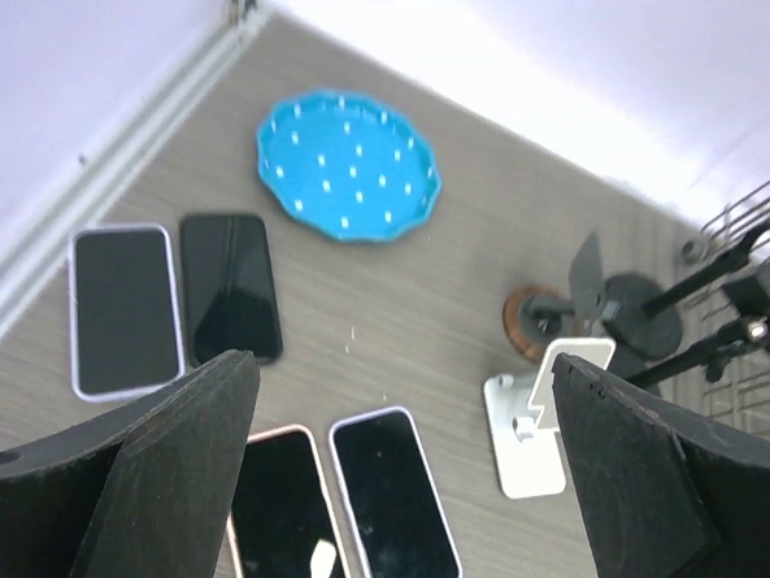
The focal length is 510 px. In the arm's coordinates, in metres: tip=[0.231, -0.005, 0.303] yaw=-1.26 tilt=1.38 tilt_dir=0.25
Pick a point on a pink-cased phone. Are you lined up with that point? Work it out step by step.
Pink-cased phone: pixel (279, 520)
Where the gripper would land if lowered vertically: (289, 495)
Offset right in the image ≈ -0.006 m
Offset up in the image ≈ -0.018 m
Image right, in the arm's axes = (cos(yaw), sin(yaw)) = (cos(-1.26), sin(-1.26)) = (0.306, -0.952)
Image up, in the arm's axes = (-sin(yaw), cos(yaw)) = (0.952, 0.306)
Move = offset right · image right + offset up · image up = -0.006 · (0.306, -0.952) + (-0.018) · (0.952, 0.306) = (-0.019, 0.000) m
New position = tip + move = (0.231, -0.005) + (-0.019, 0.000) = (0.212, -0.005) m
Distance to move = √((-0.019)² + 0.000²) = 0.019 m
Lined up (within 0.02 m)? 0.019 < 0.02, so yes
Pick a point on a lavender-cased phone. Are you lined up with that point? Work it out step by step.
Lavender-cased phone: pixel (394, 503)
Where the gripper would land if lowered vertically: (289, 495)
Offset right in the image ≈ 0.083 m
Offset up in the image ≈ -0.003 m
Image right, in the arm's axes = (cos(yaw), sin(yaw)) = (cos(-1.26), sin(-1.26)) = (0.306, -0.952)
Image up, in the arm's axes = (-sin(yaw), cos(yaw)) = (0.952, 0.306)
Move = offset right · image right + offset up · image up = 0.083 · (0.306, -0.952) + (-0.003) · (0.952, 0.306) = (0.023, -0.080) m
New position = tip + move = (0.231, -0.005) + (0.023, -0.080) = (0.254, -0.085) m
Distance to move = √(0.023² + (-0.080)²) = 0.083 m
Lined up (within 0.02 m)? 0.083 ≥ 0.02, so no
